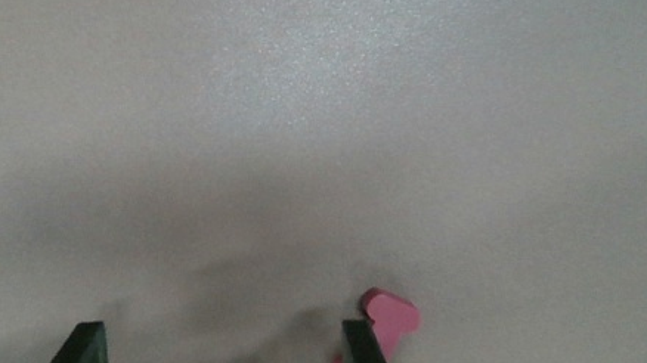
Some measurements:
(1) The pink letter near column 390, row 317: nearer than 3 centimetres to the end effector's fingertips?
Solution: No.
